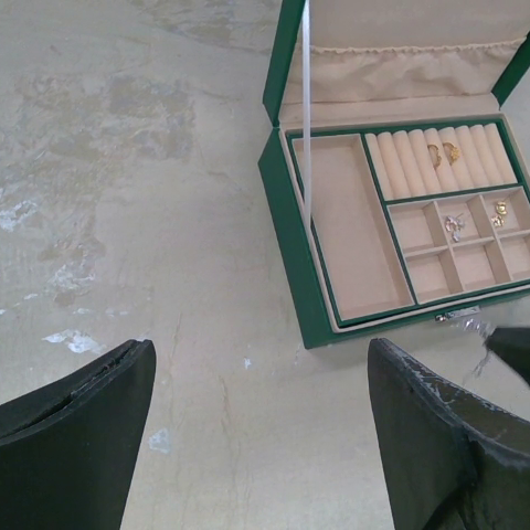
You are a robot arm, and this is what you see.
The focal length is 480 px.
> After a quarter turn to the right, which edge would the lid be closer to, the top or bottom?
bottom
> Which of the gripper's sides, left or right, faces the lid from the wrist camera's view?
right
> If this photo were rotated a quarter turn clockwise, which part would the green jewelry box at (427,243) end up in, top or bottom?
bottom
